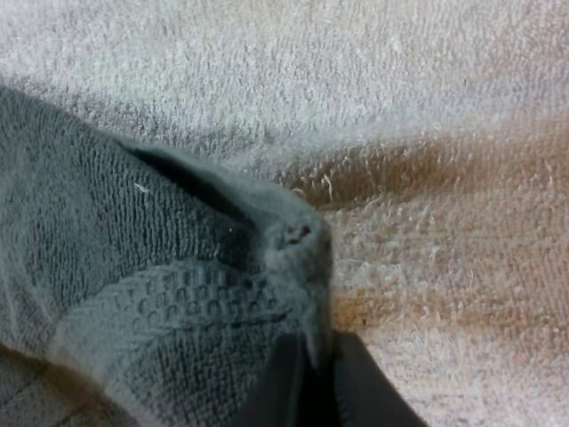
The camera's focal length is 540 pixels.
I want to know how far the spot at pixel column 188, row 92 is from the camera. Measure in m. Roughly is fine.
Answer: approximately 0.26 metres
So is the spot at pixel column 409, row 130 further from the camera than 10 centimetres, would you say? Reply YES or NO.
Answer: YES
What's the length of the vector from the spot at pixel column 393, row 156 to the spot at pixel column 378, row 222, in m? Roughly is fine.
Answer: approximately 0.03 metres
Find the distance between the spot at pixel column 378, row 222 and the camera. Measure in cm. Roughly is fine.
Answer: approximately 23 centimetres
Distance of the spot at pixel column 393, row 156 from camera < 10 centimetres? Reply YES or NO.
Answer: NO
